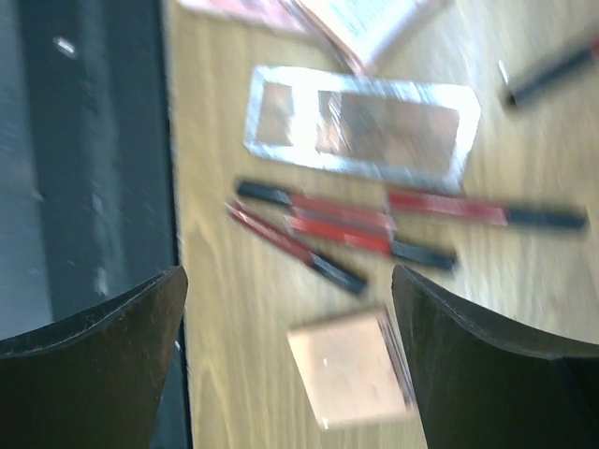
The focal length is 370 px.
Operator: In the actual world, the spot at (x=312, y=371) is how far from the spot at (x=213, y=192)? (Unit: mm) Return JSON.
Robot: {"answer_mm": 137}
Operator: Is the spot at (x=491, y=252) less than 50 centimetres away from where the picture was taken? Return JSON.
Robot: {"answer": true}
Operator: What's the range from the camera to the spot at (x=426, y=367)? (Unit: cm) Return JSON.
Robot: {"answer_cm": 10.9}
